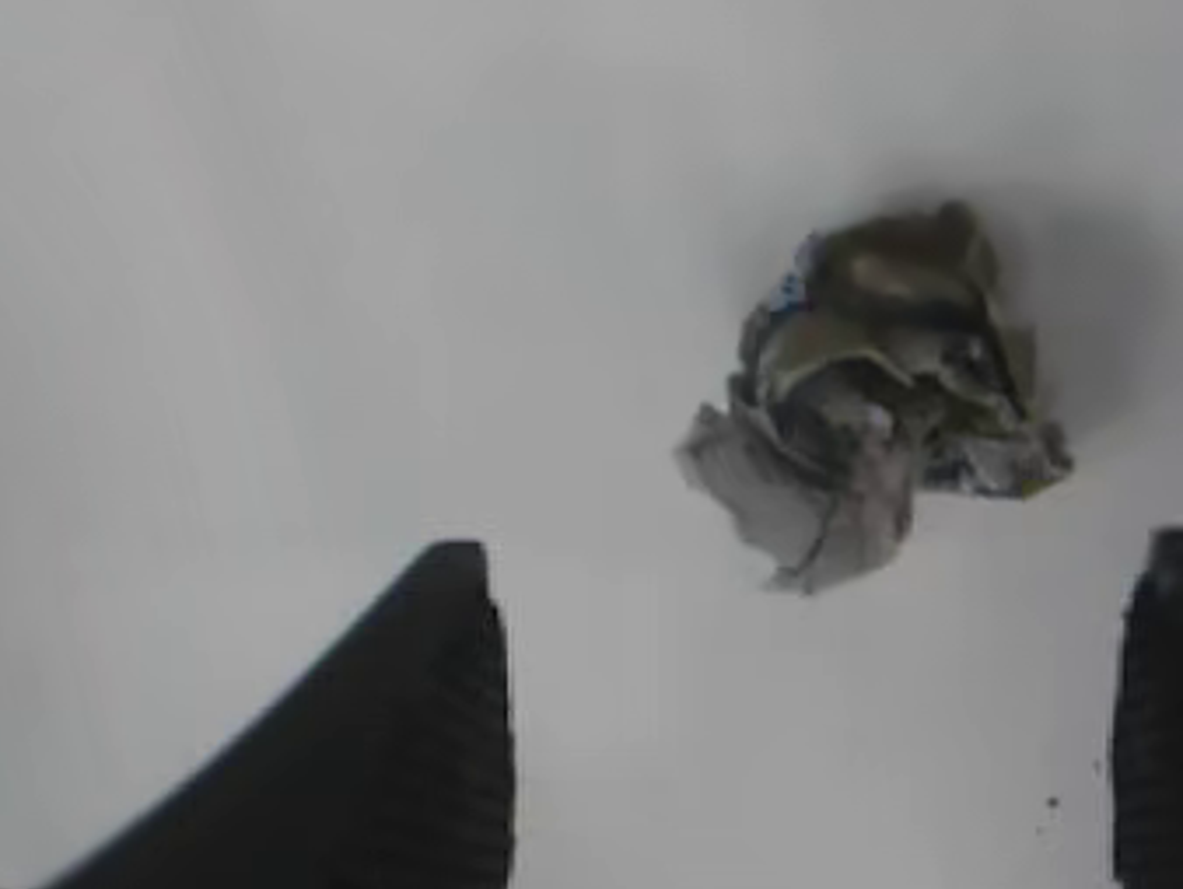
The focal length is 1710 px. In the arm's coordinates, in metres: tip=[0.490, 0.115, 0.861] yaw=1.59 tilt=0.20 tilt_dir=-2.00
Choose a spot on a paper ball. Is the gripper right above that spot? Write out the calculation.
Paper ball: pixel (880, 397)
Spot straight below the gripper: (877, 337)
Gap right in the picture ≈ 0.001 m
Gap up in the picture ≈ -0.006 m
Picture right, in the arm's axes = (cos(yaw), sin(yaw)) = (cos(1.59), sin(1.59)) = (-0.019, 1.000)
Picture up, in the arm's axes = (-sin(yaw), cos(yaw)) = (-1.000, -0.019)
Move = gap right × picture right + gap up × picture up = 0.001 × (-0.019, 1.000) + (-0.006) × (-1.000, -0.019) = (0.006, 0.001) m
Goal = tip + move = (0.490, 0.115) + (0.006, 0.001) = (0.496, 0.116) m
Length of the move = √(0.006² + 0.001²) = 0.006 m
Lined up (within 0.02 m)? 0.006 < 0.02, so yes
